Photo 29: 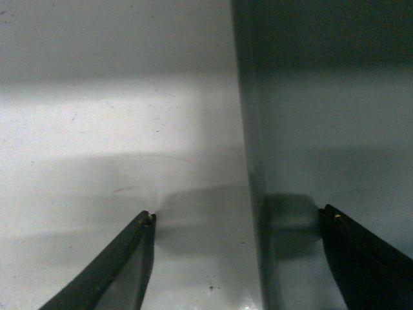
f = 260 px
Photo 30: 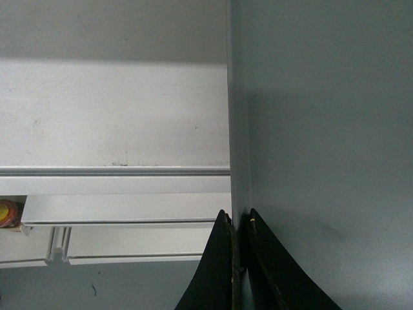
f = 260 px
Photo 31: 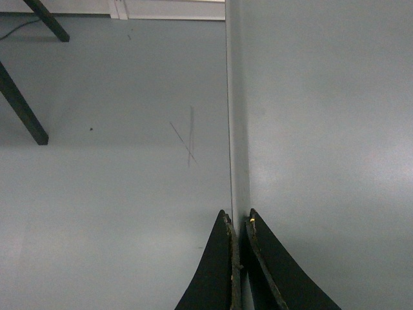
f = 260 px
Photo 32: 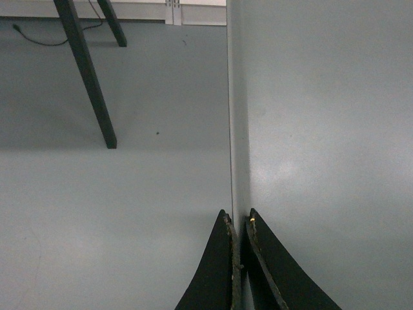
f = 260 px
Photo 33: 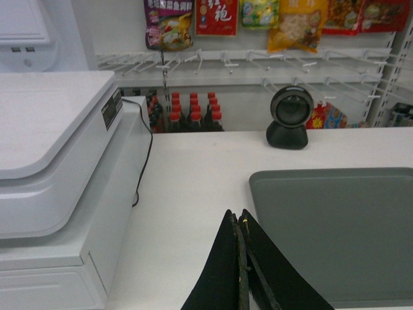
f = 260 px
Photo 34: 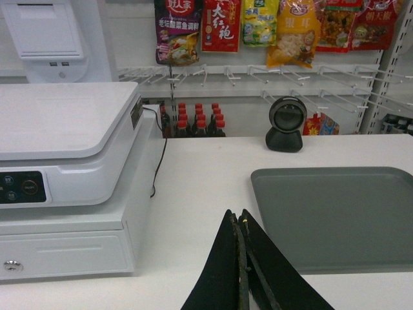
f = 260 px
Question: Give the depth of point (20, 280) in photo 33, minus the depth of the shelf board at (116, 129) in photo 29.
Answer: 131 millimeters

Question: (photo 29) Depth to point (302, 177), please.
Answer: 101 millimeters

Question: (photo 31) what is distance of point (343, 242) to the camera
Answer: 103 millimeters

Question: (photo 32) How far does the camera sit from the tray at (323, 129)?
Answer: 115 millimeters

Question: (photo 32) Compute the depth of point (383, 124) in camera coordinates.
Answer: 119 millimeters

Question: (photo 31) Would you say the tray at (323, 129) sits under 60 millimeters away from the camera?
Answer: no

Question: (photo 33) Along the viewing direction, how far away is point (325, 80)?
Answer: 1044 millimeters

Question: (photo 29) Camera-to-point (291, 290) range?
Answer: 101 millimeters

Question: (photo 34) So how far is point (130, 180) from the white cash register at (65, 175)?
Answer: 100 millimeters

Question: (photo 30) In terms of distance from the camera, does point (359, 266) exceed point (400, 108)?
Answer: no

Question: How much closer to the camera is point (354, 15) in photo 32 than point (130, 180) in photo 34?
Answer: 226 millimeters

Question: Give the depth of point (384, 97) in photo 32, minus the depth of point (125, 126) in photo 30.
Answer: -139 millimeters

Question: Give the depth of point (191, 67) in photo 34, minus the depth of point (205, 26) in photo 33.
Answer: 138 millimeters

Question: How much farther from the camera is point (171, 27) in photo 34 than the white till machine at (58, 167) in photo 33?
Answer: 707 millimeters

